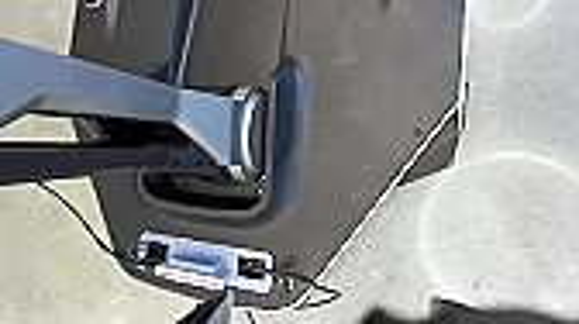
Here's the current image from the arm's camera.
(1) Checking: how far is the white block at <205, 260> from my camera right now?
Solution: ~17.4 inches
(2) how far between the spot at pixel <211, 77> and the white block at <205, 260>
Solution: ~11.0 inches
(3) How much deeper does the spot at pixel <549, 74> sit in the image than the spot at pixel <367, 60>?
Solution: ~7.2 inches
